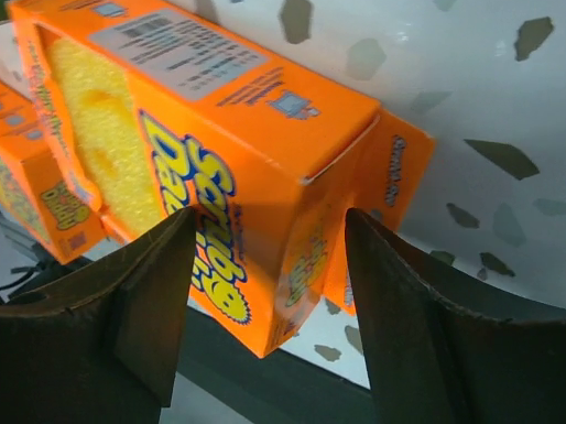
Nudging the shelved sponge pack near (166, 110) so it sits further from the image's vertical centre line means moving it which way, right or left?
Left
If a hook dragged the shelved sponge pack horizontally until it reached the nearer side edge of the picture, would it move left or right?
Left
